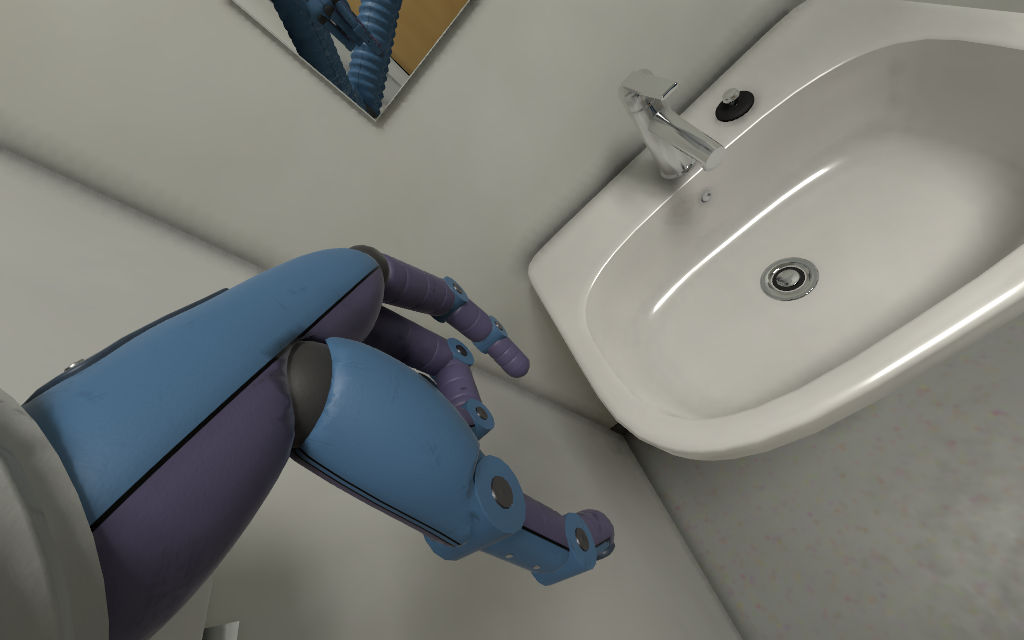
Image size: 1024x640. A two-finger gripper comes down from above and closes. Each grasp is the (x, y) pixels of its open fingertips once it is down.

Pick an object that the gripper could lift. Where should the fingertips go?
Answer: [[710, 118], [758, 92]]

